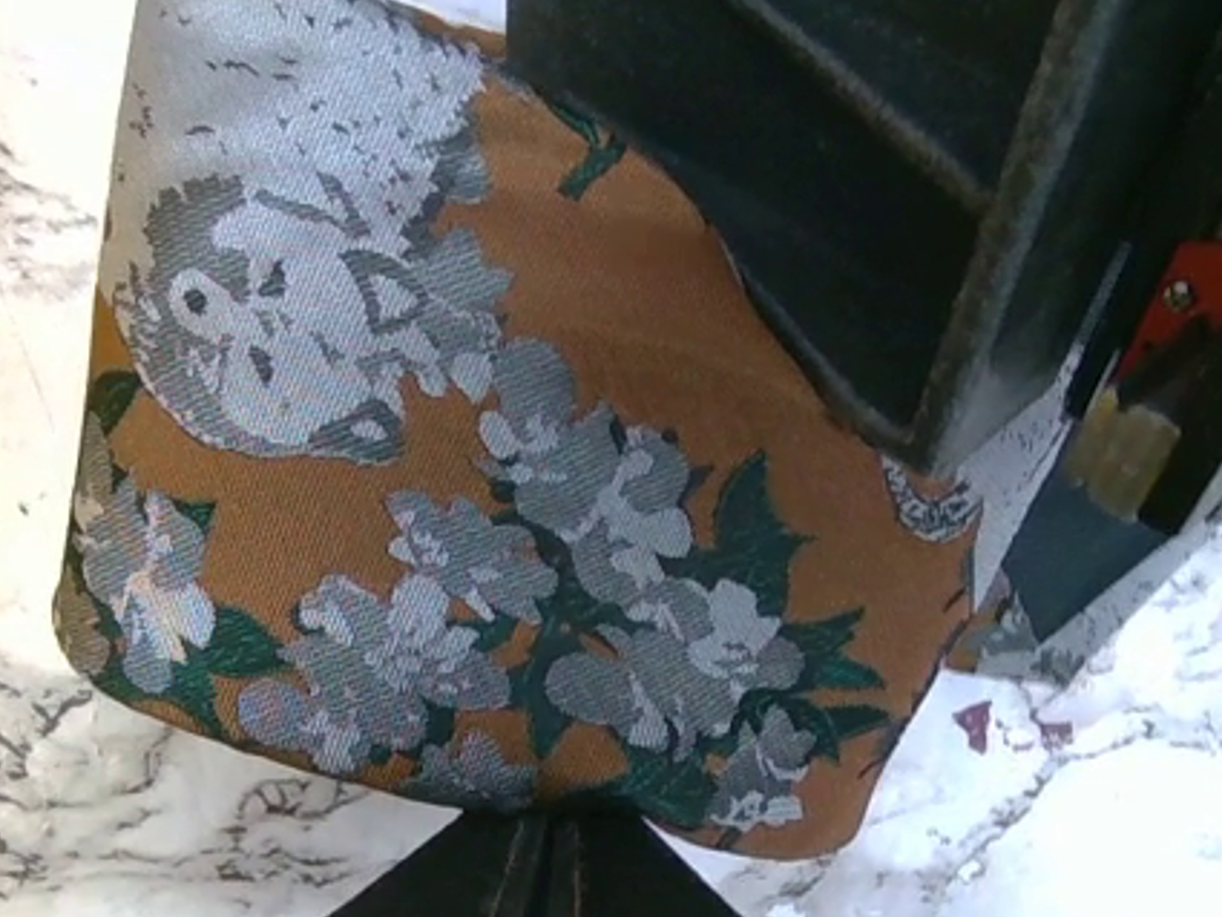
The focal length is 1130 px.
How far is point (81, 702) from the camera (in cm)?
14.7
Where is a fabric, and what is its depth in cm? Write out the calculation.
Location: (470, 507)
Endpoints: (98, 292), (965, 617)
Size in the image = √((965 - 98)² + (617 - 292)²) = 926 px
Real size ≈ 8.5 cm
Distance = focal length · real size / size in the image = 1130 · 8.5 / 926 = 10.4 cm
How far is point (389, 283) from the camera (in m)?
0.093
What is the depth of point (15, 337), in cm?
13.6
